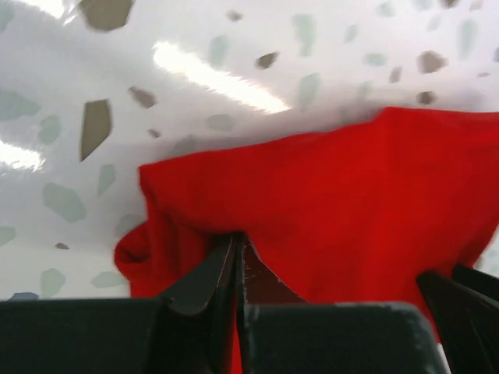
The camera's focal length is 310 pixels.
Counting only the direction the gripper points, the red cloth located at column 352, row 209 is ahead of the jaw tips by 23 mm.
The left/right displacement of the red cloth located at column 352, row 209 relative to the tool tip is 63 mm to the right.
